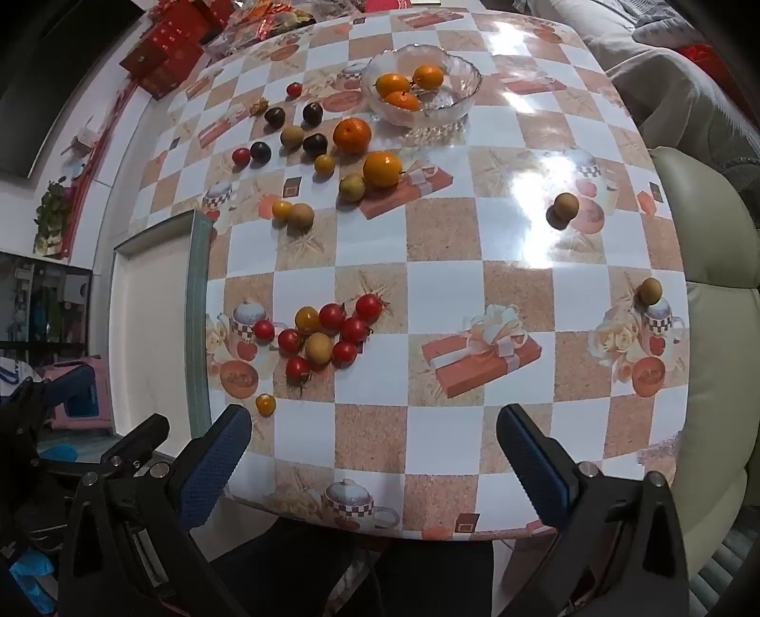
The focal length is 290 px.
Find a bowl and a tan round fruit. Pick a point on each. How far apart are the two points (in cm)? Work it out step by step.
Bowl: pixel (447, 110), depth ≈ 20.8 cm
Tan round fruit: pixel (318, 348), depth ≈ 24.4 cm
Difference across the image ≈ 24.4 cm
Depth difference = 24.4 − 20.8 = 3.6 cm
Straight-line distance = √(difference across the image² + depth difference²) = √(24.4² + 3.6²) = 24.7 cm
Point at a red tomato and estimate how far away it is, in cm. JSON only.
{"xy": [333, 313], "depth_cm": 24.8}
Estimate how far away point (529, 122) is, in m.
0.233
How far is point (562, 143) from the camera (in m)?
0.224
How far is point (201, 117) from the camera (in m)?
0.341
